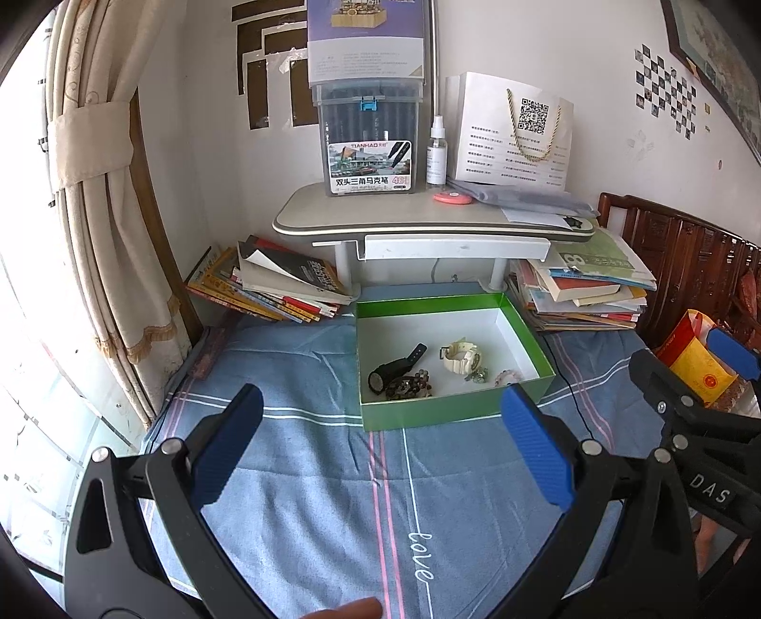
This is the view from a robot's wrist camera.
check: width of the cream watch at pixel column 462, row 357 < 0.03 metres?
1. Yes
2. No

2

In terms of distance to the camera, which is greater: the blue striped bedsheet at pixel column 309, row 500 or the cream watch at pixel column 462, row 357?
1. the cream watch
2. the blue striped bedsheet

1

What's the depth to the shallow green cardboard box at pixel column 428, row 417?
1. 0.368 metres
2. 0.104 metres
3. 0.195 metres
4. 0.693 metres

1

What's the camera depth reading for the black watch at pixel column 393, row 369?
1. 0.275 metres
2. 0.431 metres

2

